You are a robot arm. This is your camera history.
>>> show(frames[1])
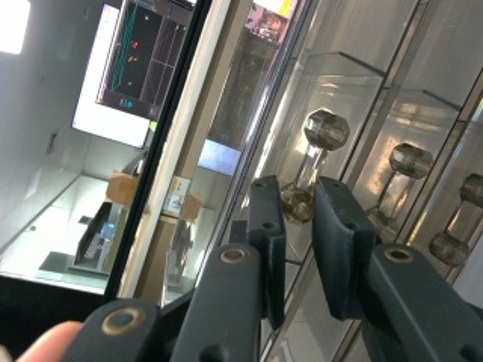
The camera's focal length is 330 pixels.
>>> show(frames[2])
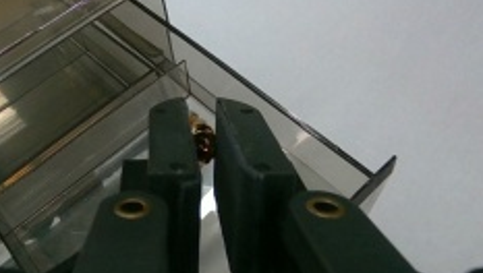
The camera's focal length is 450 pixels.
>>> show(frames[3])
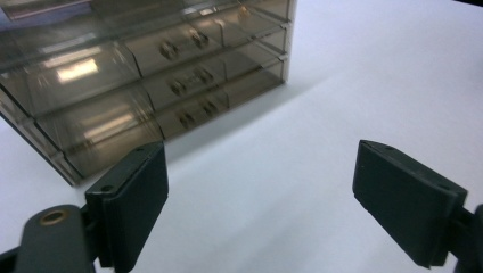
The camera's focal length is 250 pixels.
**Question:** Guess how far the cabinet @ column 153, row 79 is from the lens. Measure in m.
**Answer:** Roughly 0.19 m.

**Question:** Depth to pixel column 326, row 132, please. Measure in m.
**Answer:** Roughly 0.24 m.

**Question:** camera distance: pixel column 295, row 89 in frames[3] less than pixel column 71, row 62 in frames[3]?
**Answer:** No.

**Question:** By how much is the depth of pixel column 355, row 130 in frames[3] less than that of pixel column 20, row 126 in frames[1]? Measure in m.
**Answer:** 2.69 m.

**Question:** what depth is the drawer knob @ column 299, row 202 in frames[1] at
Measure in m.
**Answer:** Roughly 0.10 m.

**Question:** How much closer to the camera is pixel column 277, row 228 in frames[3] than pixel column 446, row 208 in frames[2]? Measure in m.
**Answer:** 0.03 m.

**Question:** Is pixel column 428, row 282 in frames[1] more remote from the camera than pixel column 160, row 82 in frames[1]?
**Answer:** No.

